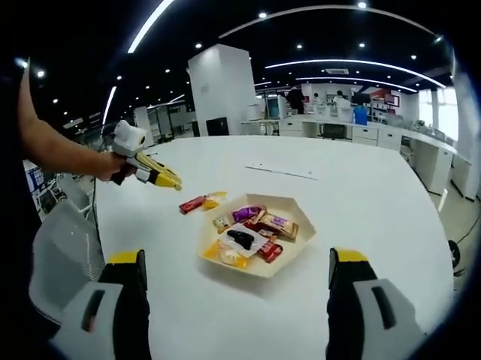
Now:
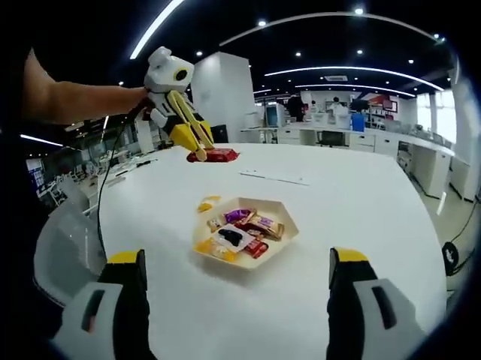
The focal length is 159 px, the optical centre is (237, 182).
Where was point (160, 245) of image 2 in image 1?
[162, 248]
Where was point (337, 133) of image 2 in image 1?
[340, 126]
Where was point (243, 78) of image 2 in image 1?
[243, 70]
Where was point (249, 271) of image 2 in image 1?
[265, 280]
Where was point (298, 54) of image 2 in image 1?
[299, 46]
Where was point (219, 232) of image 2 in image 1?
[228, 233]
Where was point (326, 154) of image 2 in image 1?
[331, 147]
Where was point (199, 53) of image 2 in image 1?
[198, 45]
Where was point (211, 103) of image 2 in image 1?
[211, 95]
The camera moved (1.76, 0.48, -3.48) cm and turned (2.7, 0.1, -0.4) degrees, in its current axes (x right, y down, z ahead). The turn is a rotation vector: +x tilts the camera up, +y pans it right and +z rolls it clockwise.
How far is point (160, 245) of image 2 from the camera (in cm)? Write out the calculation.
In image 1: (162, 248)
Lens distortion: too large to triangulate
Depth by eye ≈ 31.3 cm
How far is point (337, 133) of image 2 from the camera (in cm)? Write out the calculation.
In image 1: (340, 126)
Lens distortion: too large to triangulate
Depth by eye ≈ 263.4 cm
